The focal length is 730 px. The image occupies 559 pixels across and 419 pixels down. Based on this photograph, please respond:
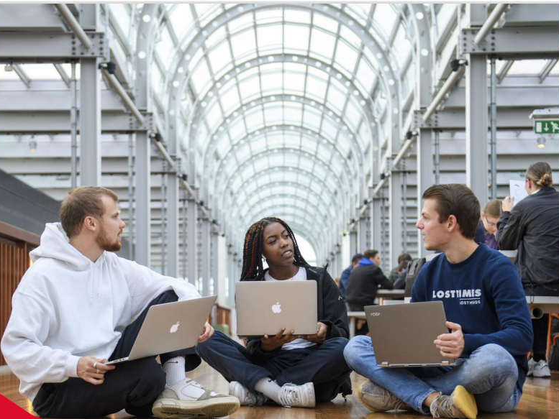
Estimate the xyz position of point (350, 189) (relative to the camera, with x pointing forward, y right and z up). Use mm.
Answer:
(27927, 2743, 776)

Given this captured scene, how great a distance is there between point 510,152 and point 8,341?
1788 cm

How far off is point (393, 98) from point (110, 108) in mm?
6751

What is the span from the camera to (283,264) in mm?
3973

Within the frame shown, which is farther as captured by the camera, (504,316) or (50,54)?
(50,54)

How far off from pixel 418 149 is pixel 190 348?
10693 mm

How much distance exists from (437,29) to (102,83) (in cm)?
641

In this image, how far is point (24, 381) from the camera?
296cm

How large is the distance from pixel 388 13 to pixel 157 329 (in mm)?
13836

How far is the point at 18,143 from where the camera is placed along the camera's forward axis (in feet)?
67.0

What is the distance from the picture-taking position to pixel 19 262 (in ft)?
21.9

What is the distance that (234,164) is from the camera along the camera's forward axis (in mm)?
31855

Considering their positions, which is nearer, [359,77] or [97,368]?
[97,368]

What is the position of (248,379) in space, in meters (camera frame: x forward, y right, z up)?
(3.78, -0.16, -0.88)

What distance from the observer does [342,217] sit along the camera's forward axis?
33412mm

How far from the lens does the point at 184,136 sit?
21198 millimetres

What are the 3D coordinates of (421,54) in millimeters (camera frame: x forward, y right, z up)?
(12575, 2470, 2682)

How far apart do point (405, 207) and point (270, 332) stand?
12.4 metres

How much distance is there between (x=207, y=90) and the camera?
793 inches

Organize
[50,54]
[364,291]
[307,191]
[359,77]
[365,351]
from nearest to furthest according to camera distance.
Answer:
[365,351], [50,54], [364,291], [359,77], [307,191]

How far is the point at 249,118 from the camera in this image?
88.9ft

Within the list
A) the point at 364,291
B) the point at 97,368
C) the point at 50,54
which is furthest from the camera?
the point at 364,291

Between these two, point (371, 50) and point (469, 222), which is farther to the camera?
point (371, 50)
